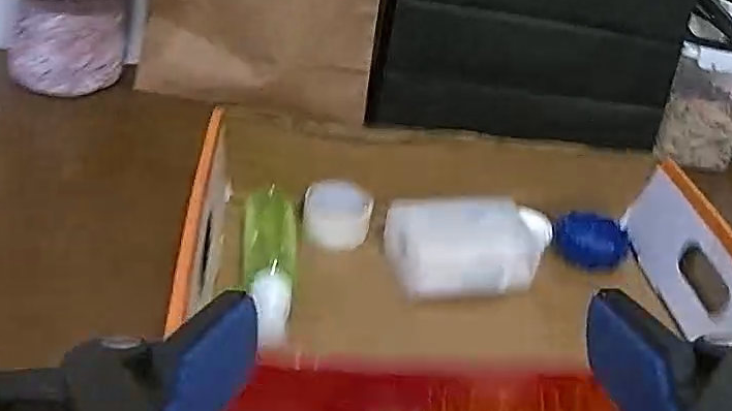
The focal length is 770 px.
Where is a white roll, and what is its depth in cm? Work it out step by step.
Pixel: (337, 214)
Edge pixels: (332, 251), (341, 180)
Size in pixels = √((341 − 332)² + (251 − 180)²) = 72 px
Actual size ≈ 4.9 cm
Depth = focal length × actual size ÷ size in pixels = 770 × 4.9 ÷ 72 = 52.4 cm
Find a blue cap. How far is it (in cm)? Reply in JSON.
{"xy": [591, 240], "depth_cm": 52.9}
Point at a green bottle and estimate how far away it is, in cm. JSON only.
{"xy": [270, 229], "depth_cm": 45.8}
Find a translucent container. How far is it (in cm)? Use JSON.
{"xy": [457, 248], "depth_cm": 46.3}
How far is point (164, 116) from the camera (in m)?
0.61
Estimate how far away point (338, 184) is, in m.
0.52
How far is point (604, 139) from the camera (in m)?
0.67
